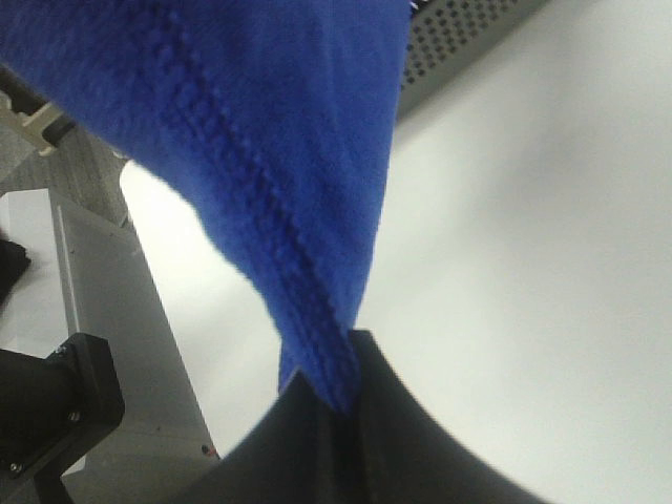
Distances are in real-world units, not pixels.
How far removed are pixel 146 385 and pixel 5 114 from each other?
4.966ft

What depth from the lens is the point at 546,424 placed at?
317 mm

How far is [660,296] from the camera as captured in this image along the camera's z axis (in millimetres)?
317

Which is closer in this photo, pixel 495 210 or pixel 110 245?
pixel 495 210

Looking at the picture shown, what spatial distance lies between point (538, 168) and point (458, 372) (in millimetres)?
161

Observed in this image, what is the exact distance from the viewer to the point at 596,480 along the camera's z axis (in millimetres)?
293

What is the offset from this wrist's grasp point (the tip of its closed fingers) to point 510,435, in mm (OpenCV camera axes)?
(107, 92, 204)

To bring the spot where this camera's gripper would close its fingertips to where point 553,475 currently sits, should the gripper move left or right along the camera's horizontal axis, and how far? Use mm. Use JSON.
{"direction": "right", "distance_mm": 125}

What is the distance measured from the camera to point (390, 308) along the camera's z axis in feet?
1.31

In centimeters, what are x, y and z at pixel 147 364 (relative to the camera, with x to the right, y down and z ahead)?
(-40.2, 28.0, 112.7)

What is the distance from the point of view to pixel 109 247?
1329 mm

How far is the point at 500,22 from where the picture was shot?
0.42 metres

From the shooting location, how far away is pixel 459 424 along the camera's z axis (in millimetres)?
340

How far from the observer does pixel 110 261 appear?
128.9 cm

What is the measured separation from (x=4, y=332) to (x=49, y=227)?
23.8 centimetres

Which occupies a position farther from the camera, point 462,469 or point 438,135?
point 438,135

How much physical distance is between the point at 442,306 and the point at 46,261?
97.1cm

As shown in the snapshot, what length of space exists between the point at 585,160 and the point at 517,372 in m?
0.16

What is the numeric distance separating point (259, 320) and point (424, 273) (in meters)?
0.15

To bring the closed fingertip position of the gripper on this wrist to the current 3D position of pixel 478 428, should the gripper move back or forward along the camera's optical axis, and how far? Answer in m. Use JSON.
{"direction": "forward", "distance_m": 0.213}

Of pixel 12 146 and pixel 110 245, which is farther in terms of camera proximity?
pixel 12 146

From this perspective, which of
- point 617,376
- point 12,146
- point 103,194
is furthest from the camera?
point 12,146

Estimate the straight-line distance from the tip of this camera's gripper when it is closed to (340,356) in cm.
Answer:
2.8

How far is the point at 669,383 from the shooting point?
29.5cm

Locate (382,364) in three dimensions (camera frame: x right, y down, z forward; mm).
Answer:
(9, 25, 99)

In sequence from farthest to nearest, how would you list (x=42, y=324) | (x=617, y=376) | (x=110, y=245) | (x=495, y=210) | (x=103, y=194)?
(x=103, y=194)
(x=110, y=245)
(x=42, y=324)
(x=495, y=210)
(x=617, y=376)

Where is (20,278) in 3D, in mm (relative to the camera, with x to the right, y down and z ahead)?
(-642, 91, 1079)
